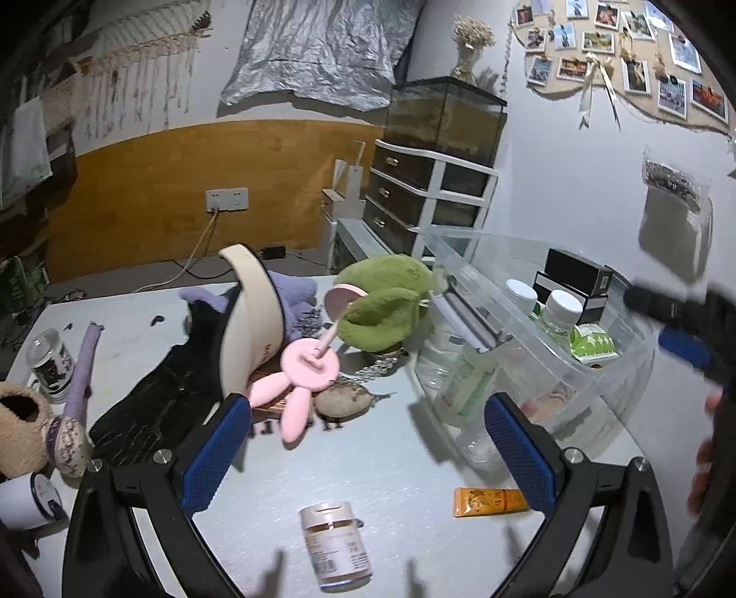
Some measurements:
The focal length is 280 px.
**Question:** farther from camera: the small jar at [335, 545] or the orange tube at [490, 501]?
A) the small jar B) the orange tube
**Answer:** B) the orange tube

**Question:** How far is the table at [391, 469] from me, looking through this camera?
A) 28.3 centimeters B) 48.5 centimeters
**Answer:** A) 28.3 centimeters

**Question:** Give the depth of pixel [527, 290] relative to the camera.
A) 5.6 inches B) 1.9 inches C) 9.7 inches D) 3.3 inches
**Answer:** C) 9.7 inches

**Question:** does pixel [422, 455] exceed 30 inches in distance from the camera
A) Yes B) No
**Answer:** B) No

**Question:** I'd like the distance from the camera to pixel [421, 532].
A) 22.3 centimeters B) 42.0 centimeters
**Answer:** A) 22.3 centimeters

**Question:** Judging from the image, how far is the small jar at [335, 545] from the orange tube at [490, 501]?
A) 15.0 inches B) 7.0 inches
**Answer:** B) 7.0 inches

